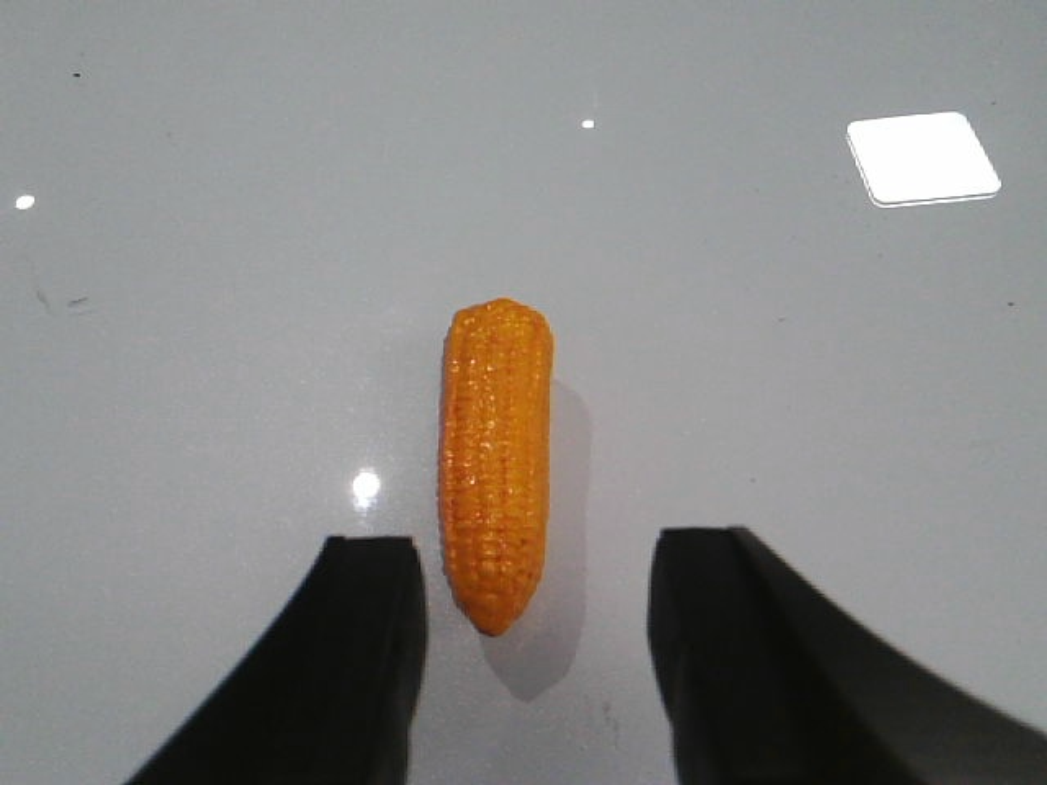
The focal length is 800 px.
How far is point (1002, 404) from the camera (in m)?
0.331
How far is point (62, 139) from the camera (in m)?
0.507
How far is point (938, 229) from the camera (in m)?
0.390
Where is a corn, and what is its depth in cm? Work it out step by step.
Position in the image: (499, 339)
Endpoints: (488, 633), (499, 300)
Span in pixels = sqrt((499 - 488)^2 + (633 - 300)^2) = 333 px
Physical span ≈ 13.3 cm
Distance = focal length * physical span / span in pixels = 800 * 13.3 / 333 = 32.0 cm
